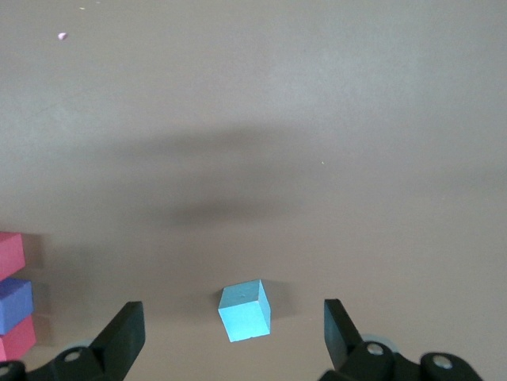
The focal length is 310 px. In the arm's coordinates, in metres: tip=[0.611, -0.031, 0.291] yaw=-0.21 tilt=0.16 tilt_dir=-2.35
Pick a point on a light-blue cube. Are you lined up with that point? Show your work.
Light-blue cube: at (245, 310)
Going straight down, the gripper lands at: (262, 183)
Offset right in the picture ≈ -0.024 m
Offset up in the picture ≈ -0.172 m
Picture right, in the arm's axes = (cos(yaw), sin(yaw)) = (cos(-0.21), sin(-0.21)) = (0.978, -0.208)
Picture up, in the arm's axes = (-sin(yaw), cos(yaw)) = (0.208, 0.978)
Move = offset right × picture right + offset up × picture up = -0.024 × (0.978, -0.208) + (-0.172) × (0.208, 0.978) = (-0.059, -0.163) m
Goal = tip + move = (0.611, -0.031) + (-0.059, -0.163) = (0.552, -0.194) m
Length of the move = √((-0.059)² + (-0.163)²) = 0.173 m
Lined up (within 0.02 m)? 0.173 ≥ 0.02, so no
